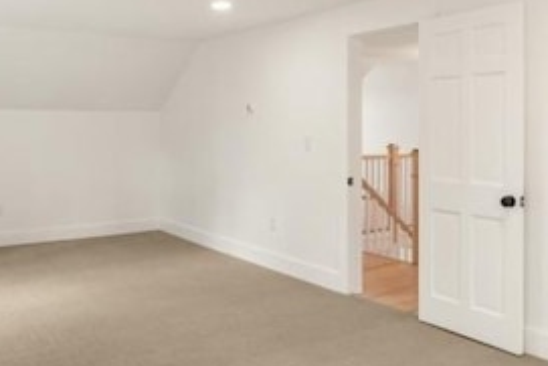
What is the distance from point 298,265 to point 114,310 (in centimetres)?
170

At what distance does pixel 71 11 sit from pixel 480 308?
4108 millimetres

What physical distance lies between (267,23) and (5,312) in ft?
11.1

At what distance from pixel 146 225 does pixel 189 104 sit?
1782 mm

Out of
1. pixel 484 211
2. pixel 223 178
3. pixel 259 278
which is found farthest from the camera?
pixel 223 178

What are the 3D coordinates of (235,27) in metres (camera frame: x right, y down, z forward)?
(-0.38, -1.59, 6.14)

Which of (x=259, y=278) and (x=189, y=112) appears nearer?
(x=259, y=278)

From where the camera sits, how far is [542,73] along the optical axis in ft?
12.0

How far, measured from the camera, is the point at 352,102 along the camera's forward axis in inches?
201

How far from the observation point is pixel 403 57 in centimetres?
733

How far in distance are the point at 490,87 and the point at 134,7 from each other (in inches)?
119

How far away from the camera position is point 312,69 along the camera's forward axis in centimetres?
545

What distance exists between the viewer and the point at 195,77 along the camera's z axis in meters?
7.36

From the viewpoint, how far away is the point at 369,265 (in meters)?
6.35

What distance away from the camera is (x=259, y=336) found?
421 cm

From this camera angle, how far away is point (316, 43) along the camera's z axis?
5394 millimetres

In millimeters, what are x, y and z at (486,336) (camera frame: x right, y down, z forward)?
(1353, 963, 3993)

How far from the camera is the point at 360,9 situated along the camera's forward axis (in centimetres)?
490

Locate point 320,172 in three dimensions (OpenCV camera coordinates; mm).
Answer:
(414, -103, 5437)

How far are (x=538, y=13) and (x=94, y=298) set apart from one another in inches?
156

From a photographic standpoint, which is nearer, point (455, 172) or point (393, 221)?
point (455, 172)

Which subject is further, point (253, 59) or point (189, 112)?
point (189, 112)

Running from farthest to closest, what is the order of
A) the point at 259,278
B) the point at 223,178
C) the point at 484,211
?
the point at 223,178, the point at 259,278, the point at 484,211
